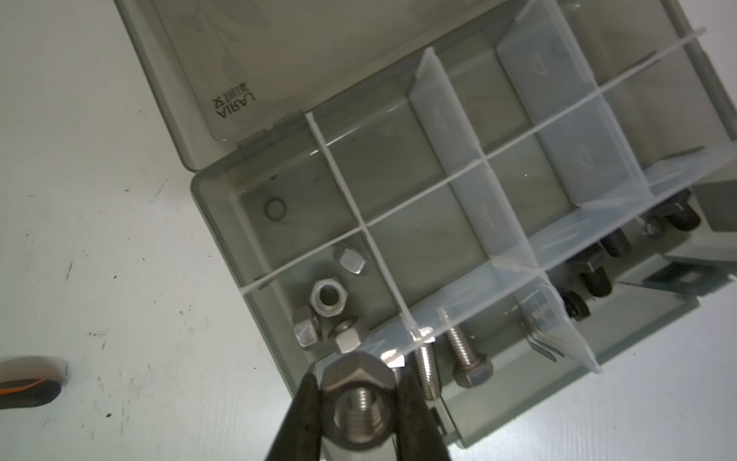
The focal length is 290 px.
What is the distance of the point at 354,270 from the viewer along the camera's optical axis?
18.4cm

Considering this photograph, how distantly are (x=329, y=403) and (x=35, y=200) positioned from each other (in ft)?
0.839

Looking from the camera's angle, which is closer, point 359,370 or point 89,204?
point 359,370

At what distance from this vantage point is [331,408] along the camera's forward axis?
8.6 centimetres

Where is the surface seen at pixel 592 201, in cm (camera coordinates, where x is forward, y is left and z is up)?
(19.9, -14.8, 1.8)

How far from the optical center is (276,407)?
206mm

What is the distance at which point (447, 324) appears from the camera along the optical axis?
0.156 meters

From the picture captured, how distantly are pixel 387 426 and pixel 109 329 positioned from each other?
21.7cm

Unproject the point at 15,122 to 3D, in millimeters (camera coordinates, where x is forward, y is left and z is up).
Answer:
(197, 248, 71)

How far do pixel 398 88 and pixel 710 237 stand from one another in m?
0.239

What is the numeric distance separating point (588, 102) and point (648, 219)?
0.376 ft

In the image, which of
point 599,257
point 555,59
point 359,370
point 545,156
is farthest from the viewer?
point 545,156

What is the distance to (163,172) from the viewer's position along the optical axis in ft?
0.667

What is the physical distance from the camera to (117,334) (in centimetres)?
20.0

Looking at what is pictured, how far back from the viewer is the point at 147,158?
0.203 meters

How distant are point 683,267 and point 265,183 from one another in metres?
0.285

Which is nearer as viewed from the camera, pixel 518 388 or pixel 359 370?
pixel 359 370

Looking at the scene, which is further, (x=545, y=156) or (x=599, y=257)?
(x=545, y=156)

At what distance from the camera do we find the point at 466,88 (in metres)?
0.213

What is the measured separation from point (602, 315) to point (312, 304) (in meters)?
0.191

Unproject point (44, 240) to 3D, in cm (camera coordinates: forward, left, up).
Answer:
(19.8, 22.5, -0.6)

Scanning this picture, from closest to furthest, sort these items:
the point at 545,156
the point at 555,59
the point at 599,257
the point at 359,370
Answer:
the point at 359,370, the point at 555,59, the point at 599,257, the point at 545,156

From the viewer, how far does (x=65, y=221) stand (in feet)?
0.651
